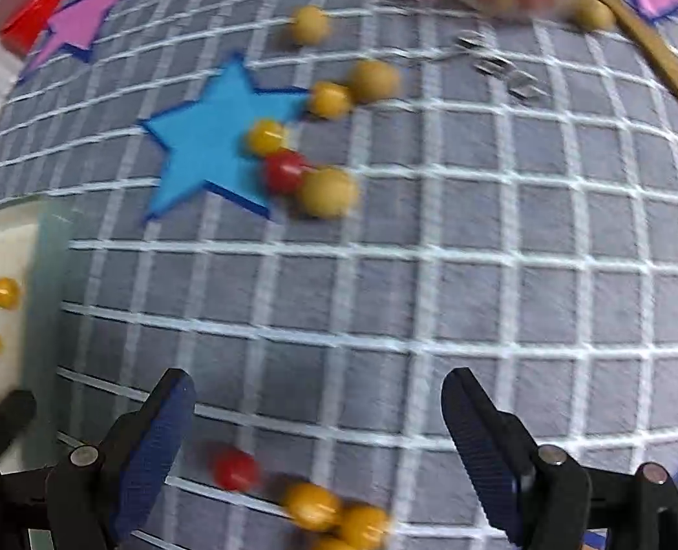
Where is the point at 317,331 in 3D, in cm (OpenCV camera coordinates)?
(-1.0, 2.6, 18.4)

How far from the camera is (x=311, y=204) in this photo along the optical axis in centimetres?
18.3

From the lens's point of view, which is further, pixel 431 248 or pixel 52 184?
pixel 52 184

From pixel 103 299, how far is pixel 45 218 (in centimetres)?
6.8

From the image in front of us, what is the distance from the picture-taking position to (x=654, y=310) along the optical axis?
0.154 meters

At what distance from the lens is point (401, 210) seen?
191mm

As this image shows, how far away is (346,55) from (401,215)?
4.57 inches

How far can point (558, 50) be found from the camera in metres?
0.198

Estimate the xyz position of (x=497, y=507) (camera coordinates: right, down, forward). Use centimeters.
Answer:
(3.4, 4.9, 7.0)

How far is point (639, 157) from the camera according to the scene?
0.566 ft

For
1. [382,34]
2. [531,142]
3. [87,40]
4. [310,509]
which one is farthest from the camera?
[87,40]

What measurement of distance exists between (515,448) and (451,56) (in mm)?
219

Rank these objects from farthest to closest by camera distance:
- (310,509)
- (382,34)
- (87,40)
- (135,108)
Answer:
(87,40) > (135,108) > (382,34) > (310,509)

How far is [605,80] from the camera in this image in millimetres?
187

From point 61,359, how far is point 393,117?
253mm

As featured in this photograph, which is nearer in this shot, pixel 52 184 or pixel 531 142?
pixel 531 142

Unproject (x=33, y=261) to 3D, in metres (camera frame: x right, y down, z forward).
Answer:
(-0.187, -0.008, 0.191)

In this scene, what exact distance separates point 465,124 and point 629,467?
198mm

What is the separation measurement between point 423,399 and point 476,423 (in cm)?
8.5

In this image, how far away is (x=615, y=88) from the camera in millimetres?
184

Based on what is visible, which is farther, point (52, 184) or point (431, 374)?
point (52, 184)

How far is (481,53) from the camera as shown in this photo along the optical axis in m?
0.205

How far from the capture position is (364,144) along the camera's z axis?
204mm
